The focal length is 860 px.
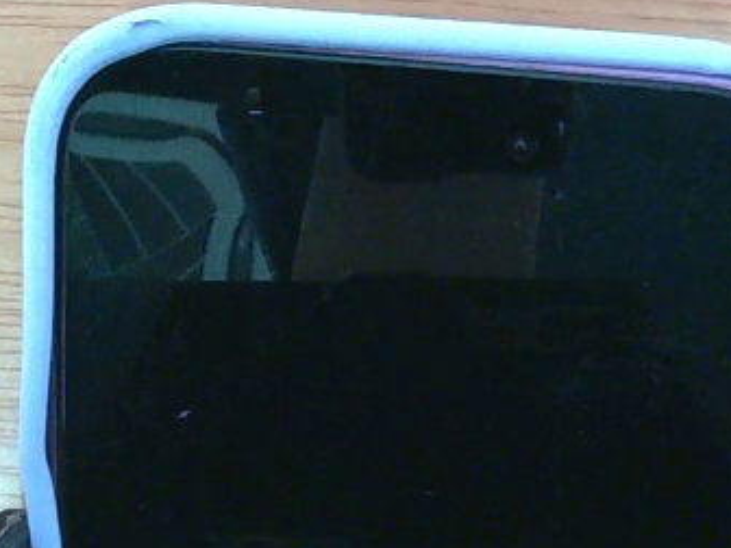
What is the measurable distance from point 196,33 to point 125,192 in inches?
0.62

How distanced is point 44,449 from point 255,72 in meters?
0.042

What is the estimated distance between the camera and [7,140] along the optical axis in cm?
8.8

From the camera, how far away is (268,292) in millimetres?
81

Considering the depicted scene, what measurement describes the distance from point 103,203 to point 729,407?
63mm

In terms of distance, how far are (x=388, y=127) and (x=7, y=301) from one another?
0.151 ft

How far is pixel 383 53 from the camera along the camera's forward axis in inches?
3.01

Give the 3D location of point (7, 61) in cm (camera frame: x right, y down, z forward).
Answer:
(-3.6, -2.1, 8.6)

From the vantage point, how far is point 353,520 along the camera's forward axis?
0.283 feet

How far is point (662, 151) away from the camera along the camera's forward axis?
0.078 meters

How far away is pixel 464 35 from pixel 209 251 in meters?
0.031

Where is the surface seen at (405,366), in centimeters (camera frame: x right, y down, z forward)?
(0.4, 0.9, 8.3)

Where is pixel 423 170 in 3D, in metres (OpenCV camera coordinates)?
(0.005, -0.010, 0.079)

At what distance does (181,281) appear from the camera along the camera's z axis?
8.1 centimetres

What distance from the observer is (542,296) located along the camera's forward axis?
81 millimetres

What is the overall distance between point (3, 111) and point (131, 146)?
20mm

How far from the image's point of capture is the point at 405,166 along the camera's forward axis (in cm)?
7.8

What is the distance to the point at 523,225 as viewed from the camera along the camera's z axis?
0.080m
